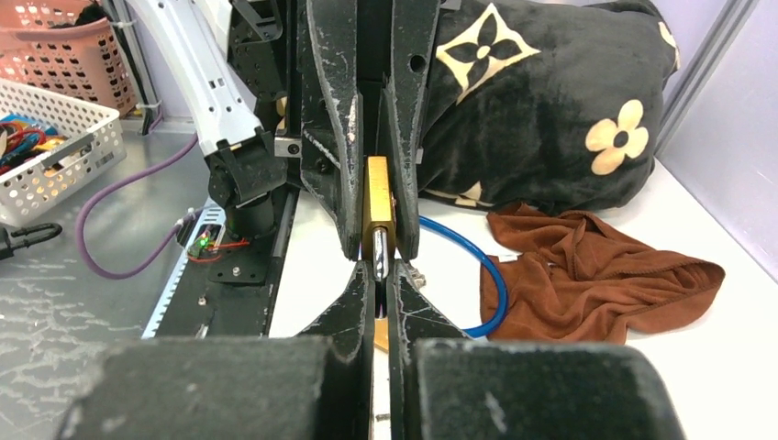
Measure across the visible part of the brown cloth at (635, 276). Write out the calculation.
Physical size ≈ 27.0 cm
Edges: (500, 271), (722, 280)
Apparent size = sqrt((722 - 500)^2 + (280 - 271)^2) = 222 px
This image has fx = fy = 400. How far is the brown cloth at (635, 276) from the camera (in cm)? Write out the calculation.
Depth = focal length * physical size / apparent size = 400 * 27.0 / 222 = 48.6 cm
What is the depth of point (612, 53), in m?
0.55
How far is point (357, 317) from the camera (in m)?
0.09
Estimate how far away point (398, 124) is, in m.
0.16
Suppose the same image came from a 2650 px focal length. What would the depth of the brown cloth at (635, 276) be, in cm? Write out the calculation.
Depth = focal length * physical size / apparent size = 2650 * 27.0 / 222 = 322.3 cm
